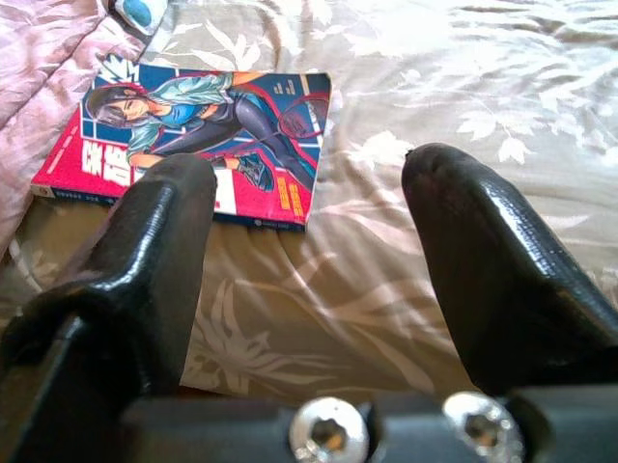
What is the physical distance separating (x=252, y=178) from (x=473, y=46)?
0.966 ft

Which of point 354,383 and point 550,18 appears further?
point 550,18

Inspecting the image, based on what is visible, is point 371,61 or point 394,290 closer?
point 394,290

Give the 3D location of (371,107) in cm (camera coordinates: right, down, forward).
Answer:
(6.1, -11.1, 35.6)

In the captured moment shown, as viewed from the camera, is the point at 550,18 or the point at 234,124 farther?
the point at 550,18

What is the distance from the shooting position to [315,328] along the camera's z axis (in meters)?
0.284

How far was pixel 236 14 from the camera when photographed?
0.433 metres

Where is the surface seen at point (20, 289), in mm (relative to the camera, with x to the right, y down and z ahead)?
(-224, 49, 302)

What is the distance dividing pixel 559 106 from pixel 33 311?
0.431 m

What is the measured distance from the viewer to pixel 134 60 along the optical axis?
1.261 feet

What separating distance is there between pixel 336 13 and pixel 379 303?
341 mm

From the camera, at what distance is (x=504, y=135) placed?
0.337 metres

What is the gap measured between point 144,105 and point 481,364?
0.347 meters

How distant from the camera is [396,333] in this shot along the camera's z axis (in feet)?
0.903

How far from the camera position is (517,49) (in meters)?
0.408

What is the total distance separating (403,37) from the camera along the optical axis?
1.366 feet

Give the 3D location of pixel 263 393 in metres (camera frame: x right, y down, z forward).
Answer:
(-0.042, 0.165, 0.381)

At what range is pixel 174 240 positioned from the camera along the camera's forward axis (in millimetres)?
63

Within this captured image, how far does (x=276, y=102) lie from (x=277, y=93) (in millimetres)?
11

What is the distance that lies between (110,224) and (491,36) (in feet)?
1.576

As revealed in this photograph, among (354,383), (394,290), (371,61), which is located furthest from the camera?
(371,61)

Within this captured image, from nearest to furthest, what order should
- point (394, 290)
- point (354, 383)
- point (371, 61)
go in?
1. point (394, 290)
2. point (354, 383)
3. point (371, 61)

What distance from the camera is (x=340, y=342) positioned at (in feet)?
0.936
